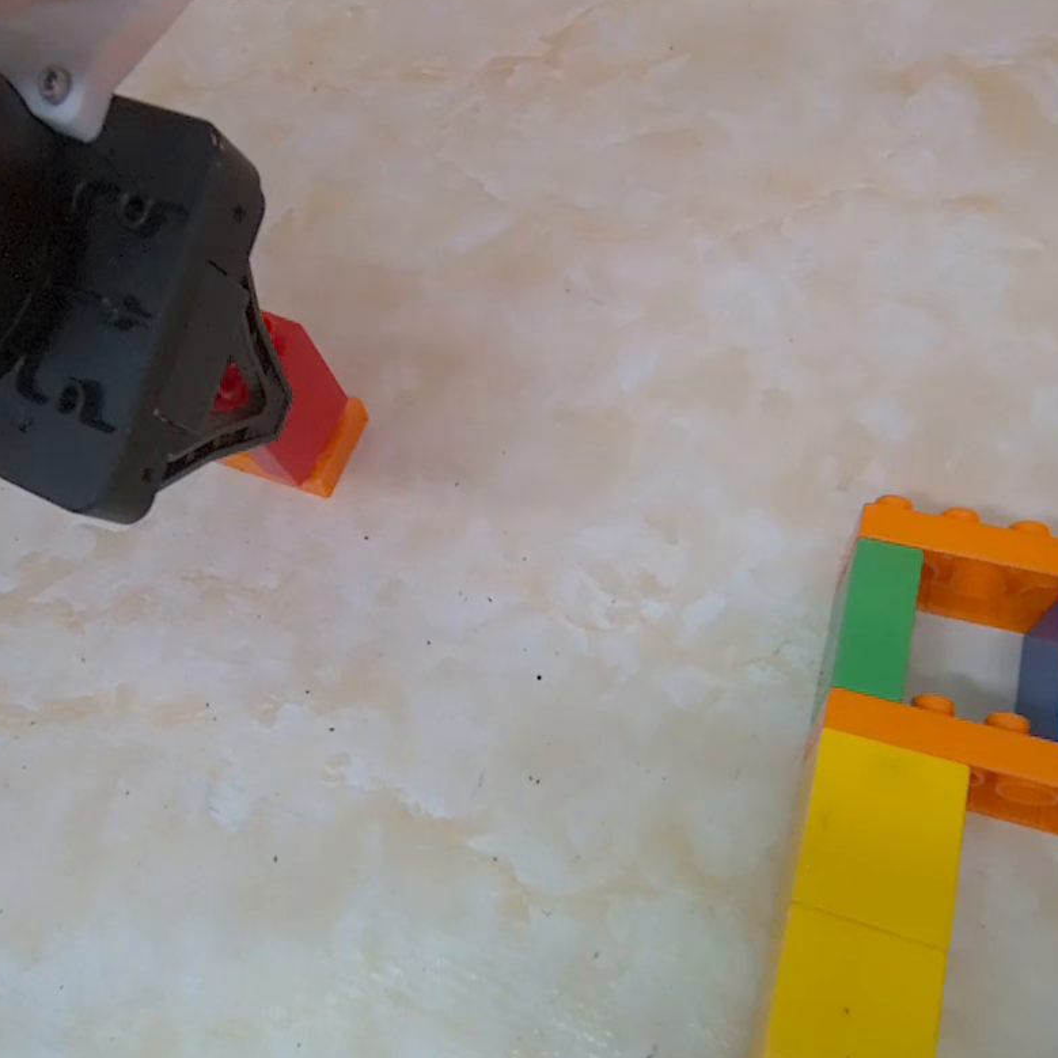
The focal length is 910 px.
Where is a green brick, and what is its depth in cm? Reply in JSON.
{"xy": [878, 594], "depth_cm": 22.5}
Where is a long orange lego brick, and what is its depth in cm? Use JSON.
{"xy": [996, 576], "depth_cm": 22.8}
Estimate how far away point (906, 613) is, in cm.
22.2
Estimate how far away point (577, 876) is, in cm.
24.0
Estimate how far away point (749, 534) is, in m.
0.271
